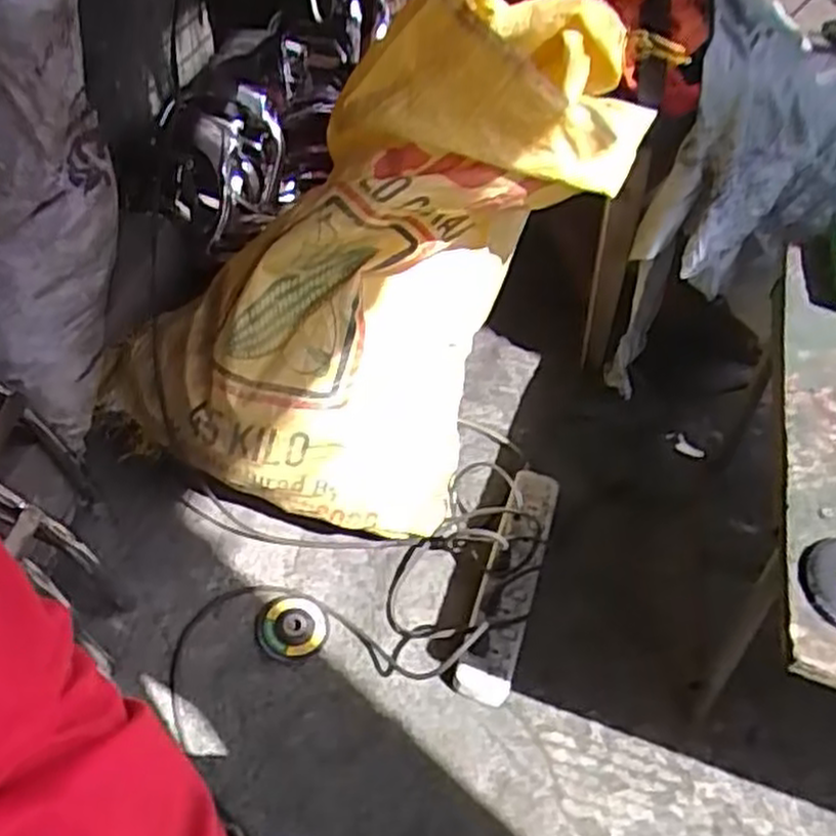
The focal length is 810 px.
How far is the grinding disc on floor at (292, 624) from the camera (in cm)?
99.6
